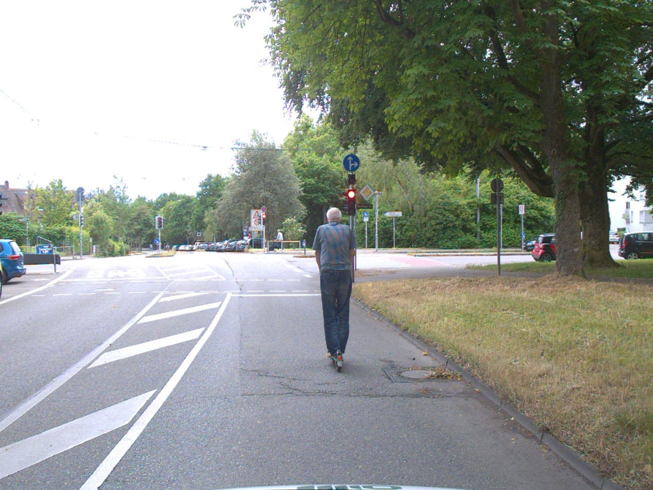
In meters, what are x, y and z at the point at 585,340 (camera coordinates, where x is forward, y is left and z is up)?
(7.55, -2.94, -1.04)

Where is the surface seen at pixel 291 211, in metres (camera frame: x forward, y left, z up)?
(62.74, 3.35, 3.04)

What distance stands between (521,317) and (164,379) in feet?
17.8

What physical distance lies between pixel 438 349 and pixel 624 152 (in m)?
20.3

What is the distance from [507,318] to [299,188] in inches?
2195

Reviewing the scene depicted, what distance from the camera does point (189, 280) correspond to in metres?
24.6

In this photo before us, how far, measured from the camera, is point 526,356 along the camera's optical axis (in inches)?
285

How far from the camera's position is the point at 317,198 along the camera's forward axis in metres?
72.1

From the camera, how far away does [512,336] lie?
8.43 m

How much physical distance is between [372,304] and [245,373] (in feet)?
24.4

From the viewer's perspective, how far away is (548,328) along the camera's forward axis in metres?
8.72

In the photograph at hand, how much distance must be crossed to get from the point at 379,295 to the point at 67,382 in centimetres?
936

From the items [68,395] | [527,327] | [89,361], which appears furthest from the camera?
[527,327]

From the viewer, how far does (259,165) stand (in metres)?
61.8

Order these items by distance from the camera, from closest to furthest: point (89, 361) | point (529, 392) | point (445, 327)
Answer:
point (529, 392), point (89, 361), point (445, 327)

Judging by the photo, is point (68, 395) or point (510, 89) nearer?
point (68, 395)

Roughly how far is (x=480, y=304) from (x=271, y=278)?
1485 cm

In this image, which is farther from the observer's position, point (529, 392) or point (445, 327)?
point (445, 327)

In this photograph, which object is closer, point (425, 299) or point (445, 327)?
point (445, 327)

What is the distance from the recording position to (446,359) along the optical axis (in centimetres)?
845

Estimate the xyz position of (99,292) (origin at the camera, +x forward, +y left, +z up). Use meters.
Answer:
(19.75, 6.84, -1.38)

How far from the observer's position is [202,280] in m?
24.4

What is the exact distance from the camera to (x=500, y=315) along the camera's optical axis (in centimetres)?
1025
